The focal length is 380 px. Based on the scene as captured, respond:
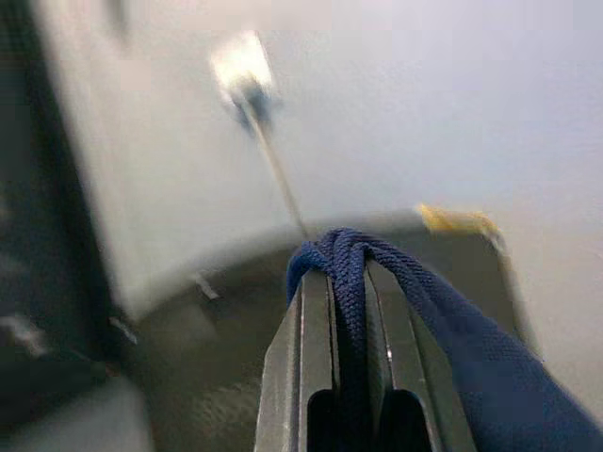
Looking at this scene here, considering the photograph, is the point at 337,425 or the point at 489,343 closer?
the point at 337,425

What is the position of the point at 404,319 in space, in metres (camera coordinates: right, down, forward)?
(0.021, 0.020, 0.077)

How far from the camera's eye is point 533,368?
11.4 centimetres

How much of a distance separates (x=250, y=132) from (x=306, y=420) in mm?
446

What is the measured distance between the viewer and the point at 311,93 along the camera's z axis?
17.52 inches

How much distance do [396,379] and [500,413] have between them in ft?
0.189

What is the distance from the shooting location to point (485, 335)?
10.9 centimetres

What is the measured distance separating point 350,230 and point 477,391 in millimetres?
55

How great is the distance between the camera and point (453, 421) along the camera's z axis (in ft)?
0.200

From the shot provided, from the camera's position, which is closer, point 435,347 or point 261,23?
point 435,347

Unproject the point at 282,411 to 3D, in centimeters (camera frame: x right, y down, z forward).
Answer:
(-0.3, 3.1, 6.3)

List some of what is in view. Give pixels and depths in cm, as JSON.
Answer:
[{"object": "navy garment", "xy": [452, 321], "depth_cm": 10.6}]

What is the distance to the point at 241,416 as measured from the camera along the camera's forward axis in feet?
1.216

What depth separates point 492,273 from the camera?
0.951 feet

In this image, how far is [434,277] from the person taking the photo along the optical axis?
0.107m

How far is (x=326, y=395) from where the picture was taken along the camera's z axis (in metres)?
0.066

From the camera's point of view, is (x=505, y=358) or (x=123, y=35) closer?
(x=505, y=358)

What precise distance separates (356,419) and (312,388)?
0.055ft
